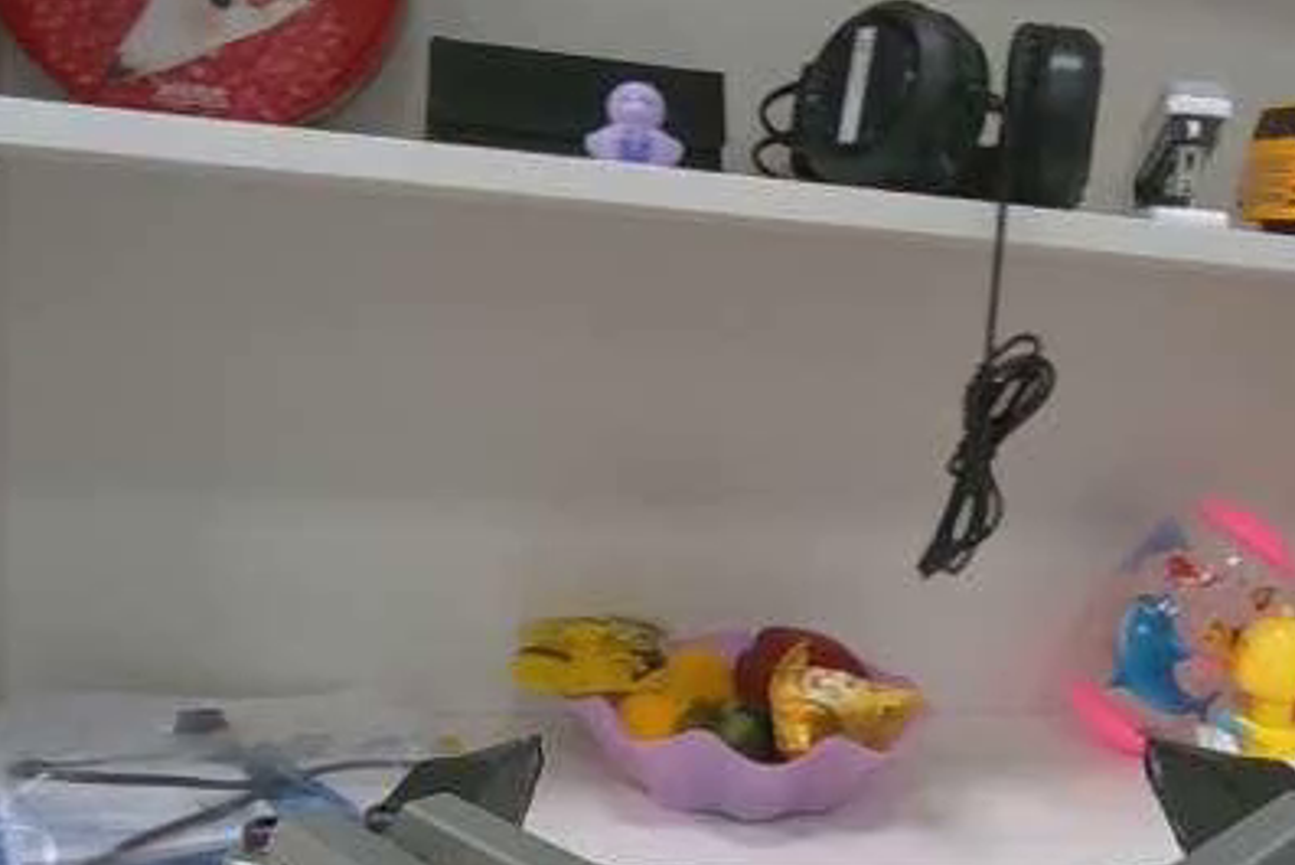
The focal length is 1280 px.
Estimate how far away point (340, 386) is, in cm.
78.2
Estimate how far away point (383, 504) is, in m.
0.800
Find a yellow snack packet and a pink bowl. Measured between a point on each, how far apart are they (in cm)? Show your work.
Yellow snack packet: pixel (588, 651), depth ≈ 74.9 cm
Pink bowl: pixel (738, 758), depth ≈ 66.1 cm
Gap in the image plane ≈ 10.1 cm
Depth gap = 74.9 − 66.1 = 8.8 cm
Distance = √(gap in the image plane² + depth gap²) = √(10.1² + 8.8²) = 13.4 cm
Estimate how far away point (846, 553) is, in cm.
88.5
